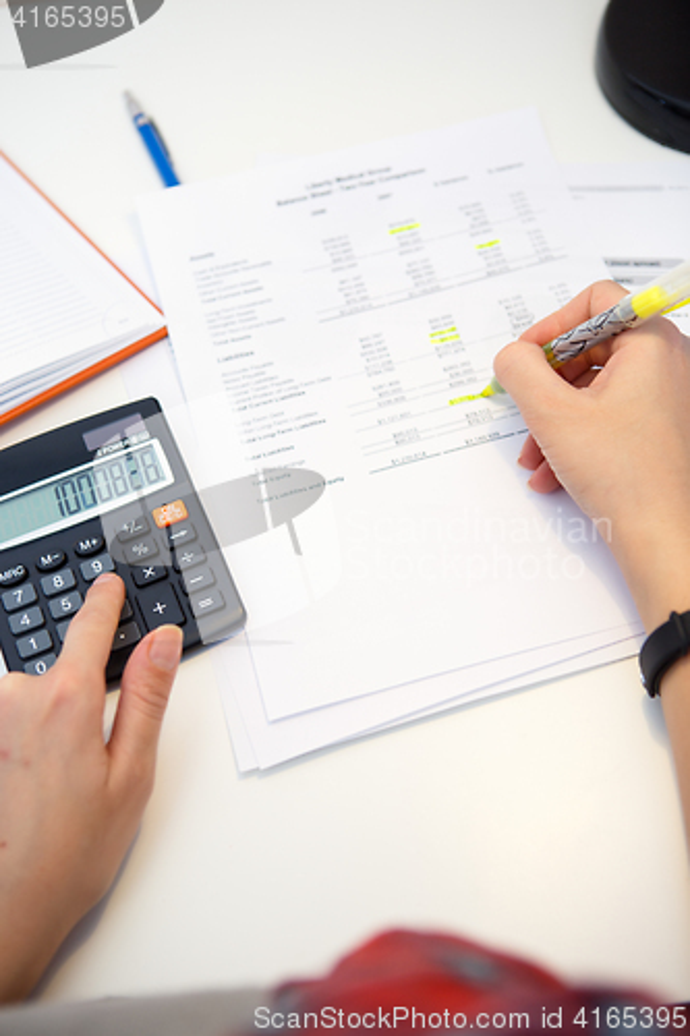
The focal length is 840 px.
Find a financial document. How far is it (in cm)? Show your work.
Location: (382, 407)
Edge pixels: (345, 154), (432, 701)
Apparent size = sqrt((432 - 345)**2 + (701 - 154)**2) = 554 px
Real size ~ 27.5 cm
Distance from the camera = focal length * real size / apparent size = 840 * 27.5 / 554 = 41.7 cm
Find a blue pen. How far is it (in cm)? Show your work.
Location: (152, 141)
Edge pixels: (127, 92), (175, 185)
Apparent size = sqrt((175 - 127)**2 + (185 - 92)**2) = 105 px
Real size ~ 6.0 cm
Distance from the camera = focal length * real size / apparent size = 840 * 6.0 / 105 = 48.0 cm
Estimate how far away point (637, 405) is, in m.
0.360
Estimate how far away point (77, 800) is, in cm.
31.1
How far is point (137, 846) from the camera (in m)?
0.329
